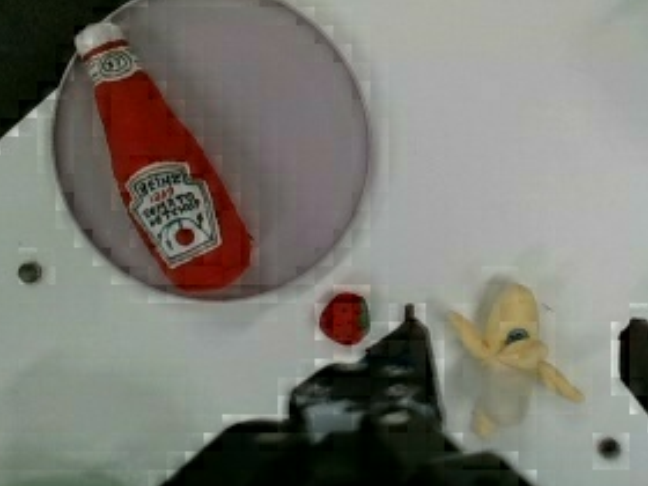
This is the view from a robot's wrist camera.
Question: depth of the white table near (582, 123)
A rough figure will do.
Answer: approx. 564 millimeters

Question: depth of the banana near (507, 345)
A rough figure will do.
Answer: approx. 559 millimeters

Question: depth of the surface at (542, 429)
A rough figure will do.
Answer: approx. 570 millimeters

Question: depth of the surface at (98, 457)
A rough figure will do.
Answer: approx. 593 millimeters

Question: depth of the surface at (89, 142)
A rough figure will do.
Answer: approx. 573 millimeters

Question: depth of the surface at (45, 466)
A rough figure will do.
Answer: approx. 595 millimeters

